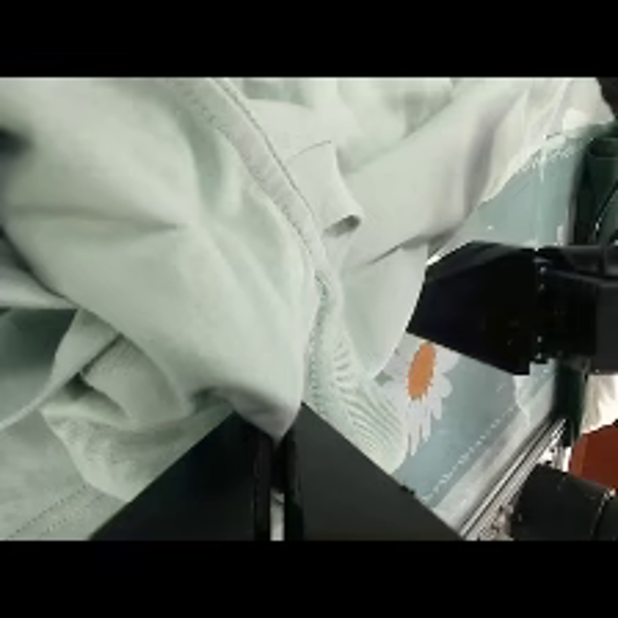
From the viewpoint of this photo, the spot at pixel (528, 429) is 67.4 cm away.
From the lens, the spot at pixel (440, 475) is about 49.8 cm away.
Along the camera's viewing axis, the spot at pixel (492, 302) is 30.0 cm out.
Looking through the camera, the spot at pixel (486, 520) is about 58.9 cm away.
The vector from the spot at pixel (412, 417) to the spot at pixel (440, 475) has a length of 8.9 cm.
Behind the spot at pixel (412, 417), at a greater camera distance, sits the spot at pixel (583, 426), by 33.4 cm.
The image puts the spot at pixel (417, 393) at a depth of 43.2 cm.
